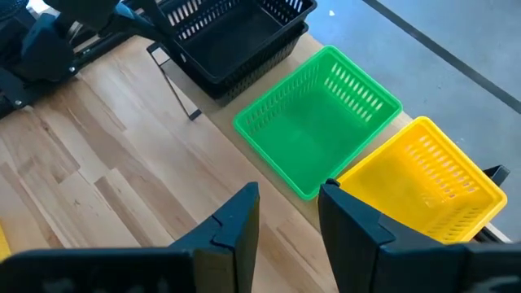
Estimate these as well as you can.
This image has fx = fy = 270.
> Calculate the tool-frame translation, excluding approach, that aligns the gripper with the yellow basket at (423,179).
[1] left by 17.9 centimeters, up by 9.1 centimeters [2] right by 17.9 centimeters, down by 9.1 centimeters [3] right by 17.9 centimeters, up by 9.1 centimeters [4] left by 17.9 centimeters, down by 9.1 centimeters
2
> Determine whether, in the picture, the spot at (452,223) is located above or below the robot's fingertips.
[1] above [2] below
2
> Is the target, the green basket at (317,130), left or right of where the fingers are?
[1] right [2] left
1
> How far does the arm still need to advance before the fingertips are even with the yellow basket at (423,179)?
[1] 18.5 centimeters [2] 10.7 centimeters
1
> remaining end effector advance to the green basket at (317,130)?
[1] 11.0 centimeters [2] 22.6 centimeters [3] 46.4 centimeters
2
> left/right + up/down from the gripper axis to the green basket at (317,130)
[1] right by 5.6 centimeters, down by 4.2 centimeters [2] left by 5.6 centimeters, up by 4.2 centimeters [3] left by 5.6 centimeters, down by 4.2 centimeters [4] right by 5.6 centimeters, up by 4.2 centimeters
1
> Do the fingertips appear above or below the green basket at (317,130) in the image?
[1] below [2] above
1
